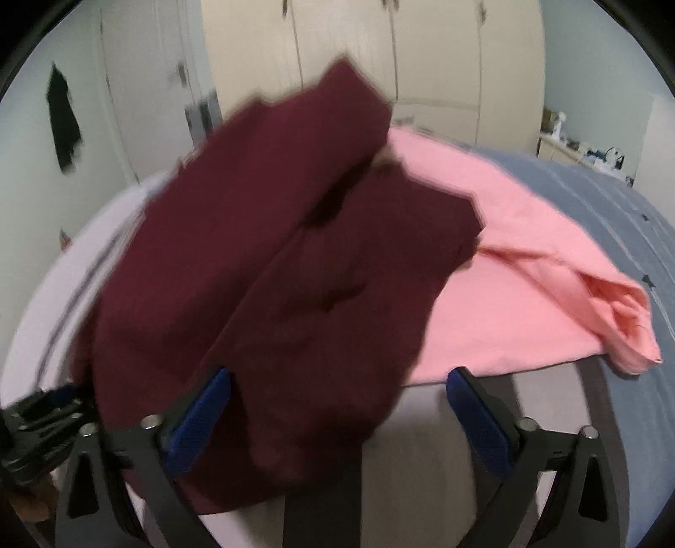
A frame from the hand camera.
Comparing the surface at (291, 475) with the surface at (515, 372), the nearer to the camera is the surface at (291, 475).
The camera is separated from the surface at (345, 511) by 9.5 centimeters.
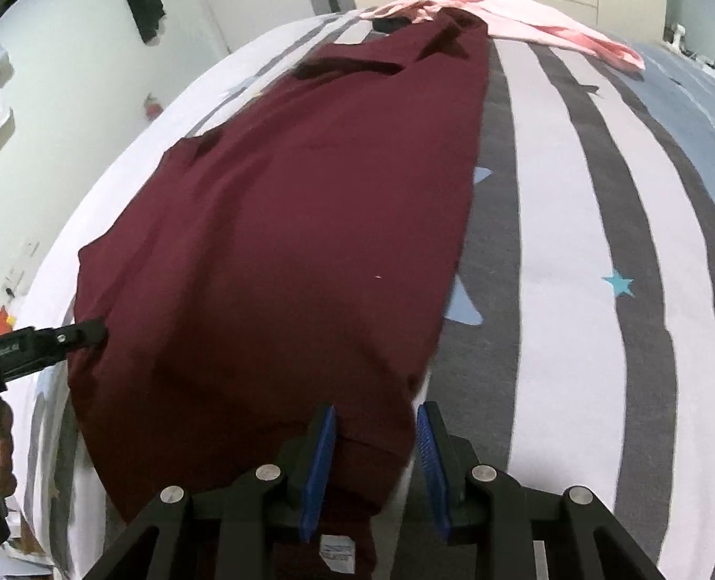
Comparing the surface at (544, 436) with the surface at (123, 397), the nearer to the camera is the surface at (544, 436).
The camera is separated from the surface at (420, 552) by 9.8 centimeters.
